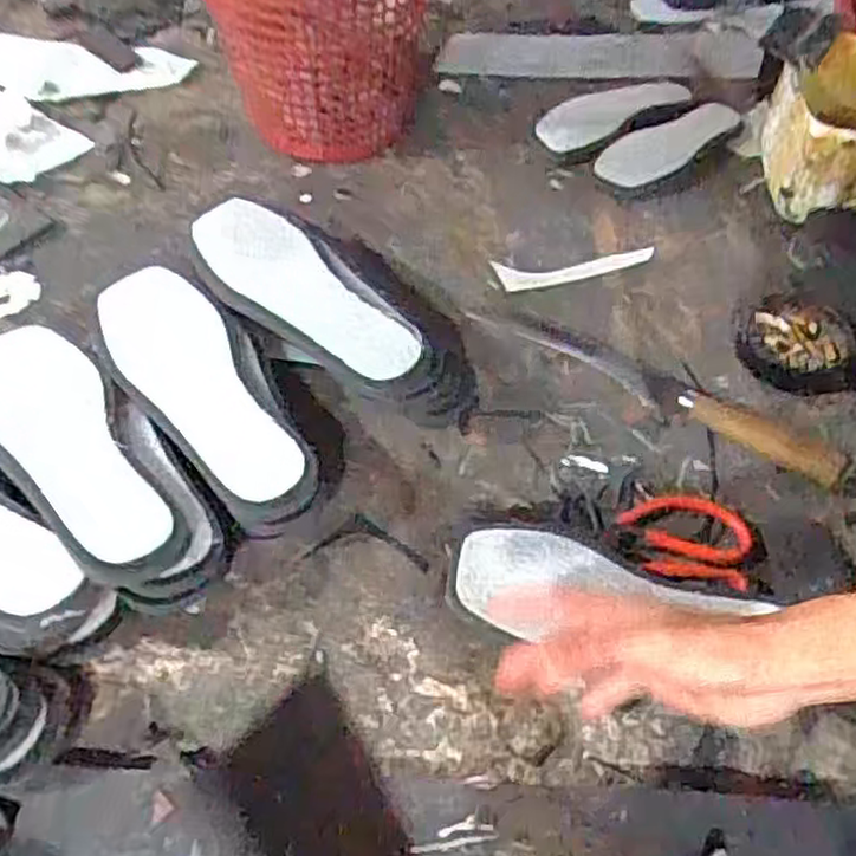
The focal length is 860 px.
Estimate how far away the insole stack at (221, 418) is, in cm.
66.3
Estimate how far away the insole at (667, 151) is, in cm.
96.3
